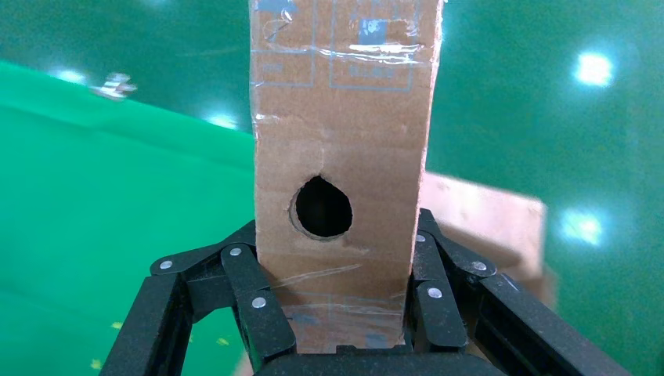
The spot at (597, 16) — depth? 0.629 m
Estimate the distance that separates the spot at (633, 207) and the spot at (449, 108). 0.338 m
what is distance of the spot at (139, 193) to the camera 0.577 m
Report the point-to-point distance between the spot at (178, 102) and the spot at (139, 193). 0.177 m
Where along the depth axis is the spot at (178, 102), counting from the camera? 0.617 m
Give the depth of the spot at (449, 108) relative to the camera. 0.602 m
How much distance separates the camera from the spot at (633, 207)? 0.553 m
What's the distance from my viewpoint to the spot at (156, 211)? 0.568 m
